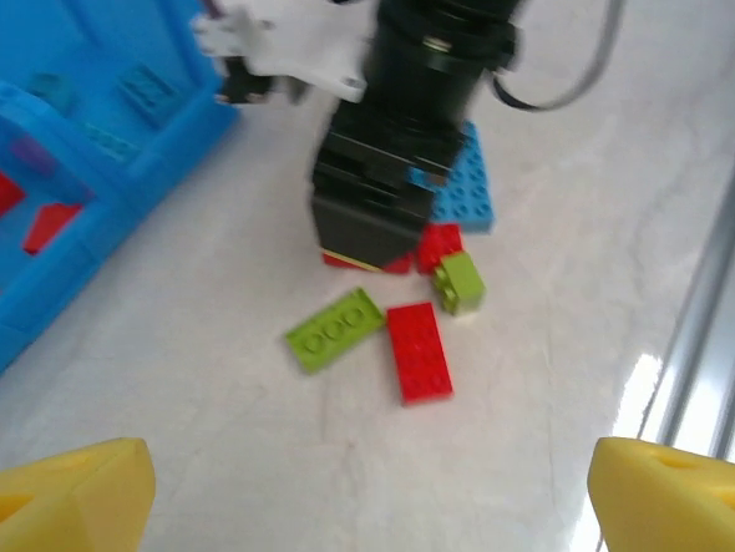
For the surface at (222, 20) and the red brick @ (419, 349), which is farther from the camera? red brick @ (419, 349)
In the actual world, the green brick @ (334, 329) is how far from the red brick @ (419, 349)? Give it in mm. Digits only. 60
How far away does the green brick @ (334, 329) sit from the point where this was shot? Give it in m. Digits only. 0.33
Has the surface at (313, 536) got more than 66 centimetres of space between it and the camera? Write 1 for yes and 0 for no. 0
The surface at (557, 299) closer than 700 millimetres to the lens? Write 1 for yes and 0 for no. 1
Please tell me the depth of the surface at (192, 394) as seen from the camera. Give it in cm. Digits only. 33
